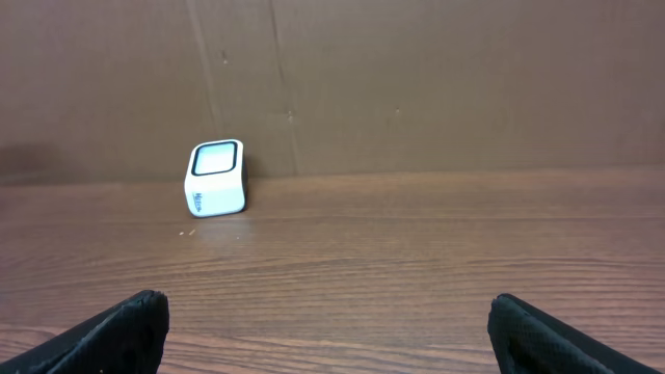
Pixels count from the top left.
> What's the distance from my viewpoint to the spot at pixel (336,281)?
37.5 cm
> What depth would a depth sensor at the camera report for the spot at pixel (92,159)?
72.1 cm
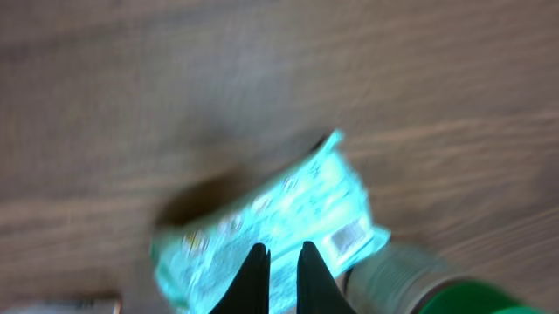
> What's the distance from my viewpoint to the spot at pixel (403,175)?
19.3 cm
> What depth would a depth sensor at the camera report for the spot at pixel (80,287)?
15.5 cm
